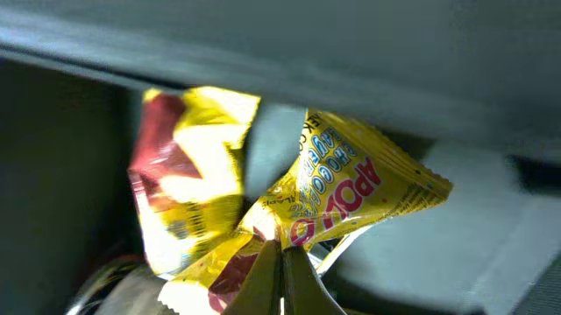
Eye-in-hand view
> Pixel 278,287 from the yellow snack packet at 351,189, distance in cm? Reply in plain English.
The distance from pixel 278,287 to the yellow snack packet at 351,189 is 3.7 cm.
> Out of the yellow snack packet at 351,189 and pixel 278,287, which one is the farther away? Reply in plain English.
Given the yellow snack packet at 351,189 and pixel 278,287, the farther one from the lens is the yellow snack packet at 351,189.
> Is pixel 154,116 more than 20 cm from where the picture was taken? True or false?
False.
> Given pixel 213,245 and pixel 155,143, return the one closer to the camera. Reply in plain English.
Of the two, pixel 213,245 and pixel 155,143, the one nearest the camera is pixel 155,143.
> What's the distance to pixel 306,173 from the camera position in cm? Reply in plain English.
From the look of it, pixel 306,173 is 9.6 cm from the camera.
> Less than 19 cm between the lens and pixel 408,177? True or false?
True.
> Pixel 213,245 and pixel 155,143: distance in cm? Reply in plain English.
In the real scene, pixel 213,245 and pixel 155,143 are separated by 5.0 cm, point to point.
